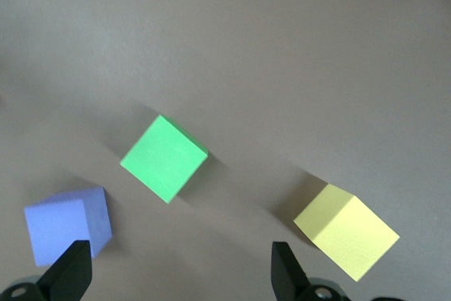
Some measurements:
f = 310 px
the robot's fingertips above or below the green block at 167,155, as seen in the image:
below
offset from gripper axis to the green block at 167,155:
left 2.1 cm, up 3.8 cm
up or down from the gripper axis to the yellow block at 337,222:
down
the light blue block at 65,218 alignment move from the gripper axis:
left 12.2 cm, down 2.3 cm
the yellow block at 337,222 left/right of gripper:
right
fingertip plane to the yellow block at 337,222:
12.6 cm
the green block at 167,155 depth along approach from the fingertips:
13.4 cm
